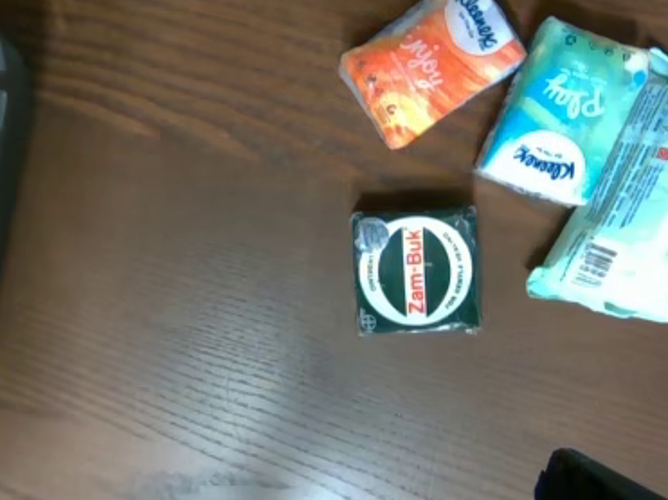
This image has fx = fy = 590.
Q: which one closer to camera, point x=613, y=274 or point x=159, y=412?
A: Point x=613, y=274
Q: How far is point x=20, y=47 from me, looking through this camera?
A: 0.322 m
Q: How much distance separates the camera from point x=238, y=53?
A: 0.319 m
Q: camera to point x=220, y=31 distance pls
A: 0.319 m
